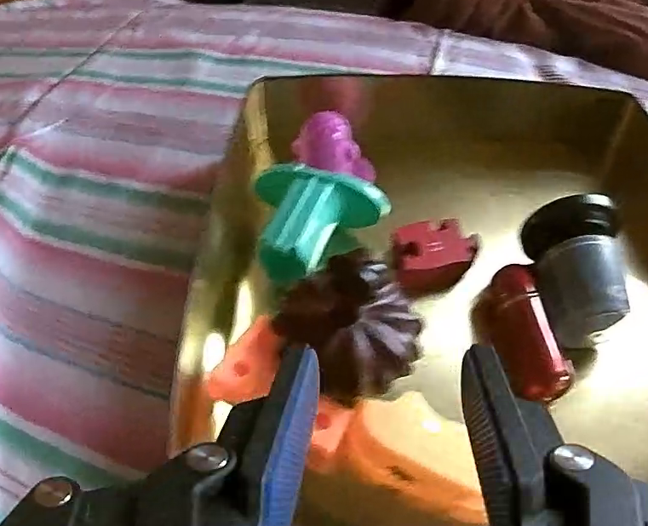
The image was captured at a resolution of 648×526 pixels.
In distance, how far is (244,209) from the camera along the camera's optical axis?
305 mm

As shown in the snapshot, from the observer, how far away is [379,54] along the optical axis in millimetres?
449

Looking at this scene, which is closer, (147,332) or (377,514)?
(377,514)

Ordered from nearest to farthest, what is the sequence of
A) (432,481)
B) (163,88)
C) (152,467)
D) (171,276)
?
(432,481)
(152,467)
(171,276)
(163,88)

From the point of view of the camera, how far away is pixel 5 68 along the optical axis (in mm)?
484

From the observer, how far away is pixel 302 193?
0.268m

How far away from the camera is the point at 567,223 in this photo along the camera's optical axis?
245 millimetres

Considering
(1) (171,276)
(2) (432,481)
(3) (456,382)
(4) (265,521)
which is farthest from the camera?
(1) (171,276)

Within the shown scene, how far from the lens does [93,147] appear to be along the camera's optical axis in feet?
1.235

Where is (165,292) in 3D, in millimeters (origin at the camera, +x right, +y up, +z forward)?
(-90, -18, 288)

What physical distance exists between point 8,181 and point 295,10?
0.346m

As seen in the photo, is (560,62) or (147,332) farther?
(560,62)

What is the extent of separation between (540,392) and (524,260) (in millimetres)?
96

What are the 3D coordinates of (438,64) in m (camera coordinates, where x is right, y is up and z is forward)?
(0.101, 0.178, 0.438)

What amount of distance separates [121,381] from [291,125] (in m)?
0.203

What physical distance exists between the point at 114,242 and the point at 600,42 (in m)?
0.478

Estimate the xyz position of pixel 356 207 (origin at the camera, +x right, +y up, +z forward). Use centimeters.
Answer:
(1.7, 3.0, 28.0)

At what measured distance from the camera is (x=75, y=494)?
73 mm

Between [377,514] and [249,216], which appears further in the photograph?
[249,216]

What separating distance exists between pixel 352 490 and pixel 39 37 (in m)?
0.608

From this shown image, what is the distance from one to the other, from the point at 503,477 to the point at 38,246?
1.066ft

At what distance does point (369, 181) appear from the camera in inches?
12.94

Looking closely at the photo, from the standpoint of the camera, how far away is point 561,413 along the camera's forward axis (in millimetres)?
229
